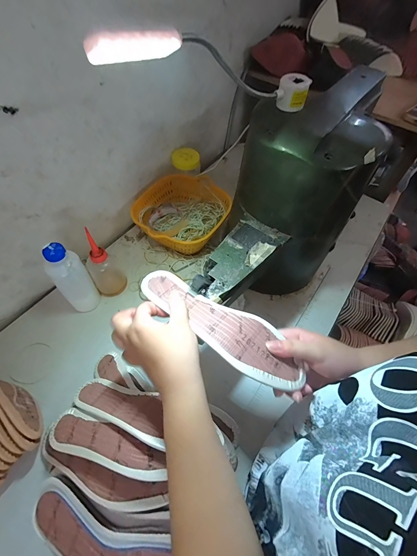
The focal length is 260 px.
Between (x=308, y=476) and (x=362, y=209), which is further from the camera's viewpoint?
(x=362, y=209)

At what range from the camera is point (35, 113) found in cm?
38.0

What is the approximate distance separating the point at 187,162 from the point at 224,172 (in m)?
0.21

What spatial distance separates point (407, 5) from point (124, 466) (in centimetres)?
120.9

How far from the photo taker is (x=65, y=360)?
489mm

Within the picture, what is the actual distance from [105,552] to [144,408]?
6.63 inches

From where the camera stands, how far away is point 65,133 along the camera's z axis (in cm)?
43.2

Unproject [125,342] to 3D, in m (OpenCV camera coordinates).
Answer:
(-0.102, 0.078, 0.321)

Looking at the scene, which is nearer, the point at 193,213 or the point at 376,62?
the point at 193,213

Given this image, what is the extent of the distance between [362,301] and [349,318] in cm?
11.4

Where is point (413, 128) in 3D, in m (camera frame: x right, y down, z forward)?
(0.482, -0.352, 0.617)

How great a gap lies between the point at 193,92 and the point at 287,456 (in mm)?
734

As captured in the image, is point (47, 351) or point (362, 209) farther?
point (362, 209)

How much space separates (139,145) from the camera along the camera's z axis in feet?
1.87

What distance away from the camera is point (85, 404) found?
15.40 inches

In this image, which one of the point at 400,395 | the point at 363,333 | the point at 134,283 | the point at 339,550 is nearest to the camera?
the point at 339,550

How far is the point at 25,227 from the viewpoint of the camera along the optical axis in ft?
1.48

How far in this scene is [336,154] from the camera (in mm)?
343

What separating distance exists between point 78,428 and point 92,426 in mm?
25

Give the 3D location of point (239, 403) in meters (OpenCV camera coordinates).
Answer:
(0.056, 0.223, 0.465)

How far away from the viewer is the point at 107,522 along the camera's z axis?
1.107 feet

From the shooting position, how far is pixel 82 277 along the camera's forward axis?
1.501ft

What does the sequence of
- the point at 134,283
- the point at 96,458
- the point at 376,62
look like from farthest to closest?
the point at 376,62 > the point at 134,283 > the point at 96,458
